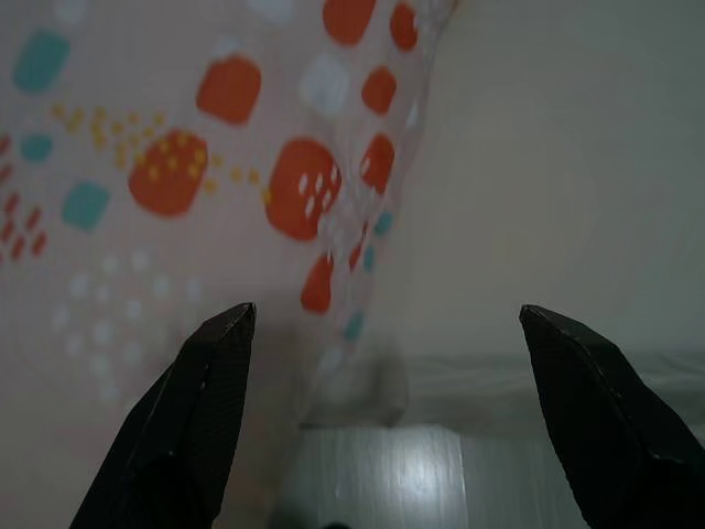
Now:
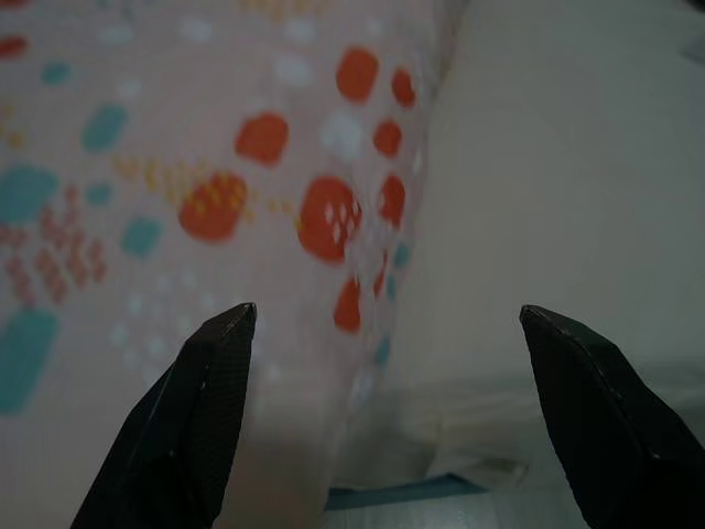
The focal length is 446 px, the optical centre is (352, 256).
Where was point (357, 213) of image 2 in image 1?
[336, 181]
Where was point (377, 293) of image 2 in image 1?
[352, 267]
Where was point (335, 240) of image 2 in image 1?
[307, 215]
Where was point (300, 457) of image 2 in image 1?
[257, 442]
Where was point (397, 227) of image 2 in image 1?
[381, 193]
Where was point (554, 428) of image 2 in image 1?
on the gripper
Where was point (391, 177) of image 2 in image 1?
[379, 138]
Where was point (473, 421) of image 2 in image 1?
[442, 389]
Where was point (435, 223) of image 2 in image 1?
[427, 179]
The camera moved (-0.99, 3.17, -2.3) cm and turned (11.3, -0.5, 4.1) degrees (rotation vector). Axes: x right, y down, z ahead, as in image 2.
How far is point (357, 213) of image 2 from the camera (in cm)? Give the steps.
In image 1: (336, 181)
Lens distortion: small
With the camera's turn undone = (336, 181) rotated by (-11.3, 0.5, -4.1) degrees = (338, 271)
Disparity in y = 271 - 213 = 58 px
Pixels from centre = 271 - 256 = 15 px
Depth = (focal length * move down - pixels from centre * move ahead) / disparity = (446 * 3.17 - 15 * (-2.3)) / 58 = (1413.82 - (-34.5)) / 58 = 1448.32 / 58 = 25.0 cm
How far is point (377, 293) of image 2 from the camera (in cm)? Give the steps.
In image 1: (352, 267)
Lens distortion: small
With the camera's turn undone = (352, 267) rotated by (-11.3, 0.5, -4.1) degrees = (360, 356)
Disparity in y = 356 - 293 = 63 px
Pixels from centre = 356 - 256 = 100 px
Depth = (focal length * move down - pixels from centre * move ahead) / disparity = (446 * 3.17 - 100 * (-2.3)) / 63 = (1413.82 - (-230)) / 63 = 1643.82 / 63 = 26.1 cm
